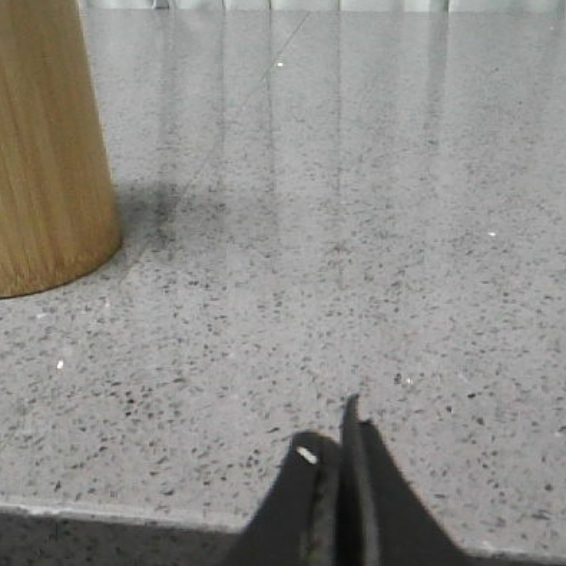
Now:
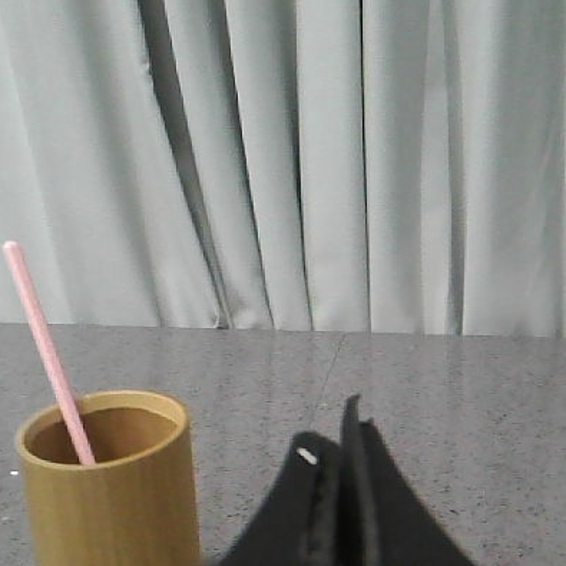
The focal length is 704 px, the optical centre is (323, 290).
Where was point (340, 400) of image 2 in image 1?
[301, 62]
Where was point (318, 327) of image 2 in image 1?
[277, 5]
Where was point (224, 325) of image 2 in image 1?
[163, 4]
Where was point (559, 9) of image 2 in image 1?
out of view
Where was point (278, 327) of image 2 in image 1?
[229, 6]
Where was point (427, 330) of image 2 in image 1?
[408, 6]
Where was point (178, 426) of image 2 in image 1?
out of view
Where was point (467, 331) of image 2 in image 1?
[455, 6]
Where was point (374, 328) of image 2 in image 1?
[344, 5]
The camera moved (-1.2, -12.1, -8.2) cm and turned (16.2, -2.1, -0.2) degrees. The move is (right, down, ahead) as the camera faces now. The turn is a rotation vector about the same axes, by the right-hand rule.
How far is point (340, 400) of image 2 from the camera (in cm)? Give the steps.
Match in image 1: (301, 62)
Lens distortion: small
Corrected for the turn = (301, 62) rotated by (-16.2, 2.1, 0.2) degrees = (328, 269)
Shift in y = 269 − 400 = -131 px
Pixels from centre = 269 − 290 = -21 px
Depth = (focal length × move down − pixels from centre × move ahead) ÷ shift = (704 × (-12.1) − (-21) × (-8.2)) ÷ (-131) = (-8518.4 − 172.2) ÷ (-131) = -8690.6 ÷ (-131) = 66.3 cm
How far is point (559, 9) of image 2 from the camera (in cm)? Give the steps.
Match in image 1: out of view, so can't triangulate
Depth ≈ 72.8 cm
